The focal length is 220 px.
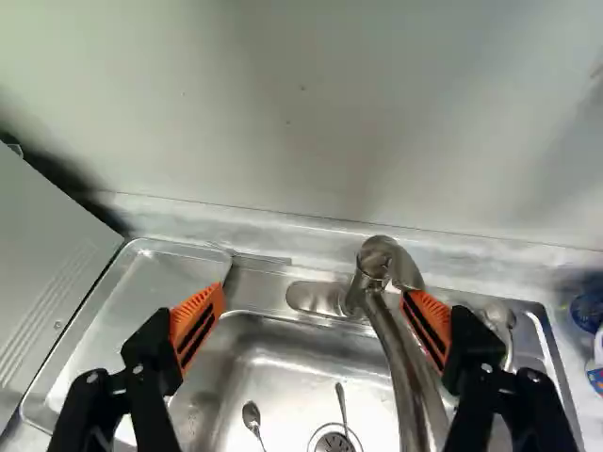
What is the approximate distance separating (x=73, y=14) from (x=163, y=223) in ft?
1.07

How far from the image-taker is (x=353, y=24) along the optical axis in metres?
0.17

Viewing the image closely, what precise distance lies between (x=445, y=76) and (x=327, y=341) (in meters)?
0.45

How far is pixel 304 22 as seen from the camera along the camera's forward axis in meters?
0.18

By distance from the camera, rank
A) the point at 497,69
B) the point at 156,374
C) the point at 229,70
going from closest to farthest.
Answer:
the point at 156,374 → the point at 497,69 → the point at 229,70

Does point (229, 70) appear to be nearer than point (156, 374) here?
No

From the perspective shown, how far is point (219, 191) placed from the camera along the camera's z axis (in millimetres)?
383

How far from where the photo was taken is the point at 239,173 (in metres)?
0.34

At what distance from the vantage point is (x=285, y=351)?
20.39 inches

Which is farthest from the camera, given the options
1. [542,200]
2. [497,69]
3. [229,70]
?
[542,200]

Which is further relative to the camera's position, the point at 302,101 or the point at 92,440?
the point at 302,101

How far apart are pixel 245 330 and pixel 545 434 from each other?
18.34 inches

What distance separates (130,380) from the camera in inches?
3.86

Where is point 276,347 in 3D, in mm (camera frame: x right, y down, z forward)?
(-77, 259, 516)

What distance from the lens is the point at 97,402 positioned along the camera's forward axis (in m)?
0.09

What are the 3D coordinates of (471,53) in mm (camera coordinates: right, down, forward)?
(129, -146, 174)

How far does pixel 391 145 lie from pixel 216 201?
1.005ft

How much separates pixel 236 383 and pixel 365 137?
0.56m

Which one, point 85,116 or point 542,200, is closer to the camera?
point 542,200

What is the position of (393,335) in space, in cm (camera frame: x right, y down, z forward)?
(7.5, 9.0, 20.1)

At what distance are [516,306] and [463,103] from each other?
37.7 centimetres

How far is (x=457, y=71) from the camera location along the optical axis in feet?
0.61

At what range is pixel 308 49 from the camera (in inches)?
7.65
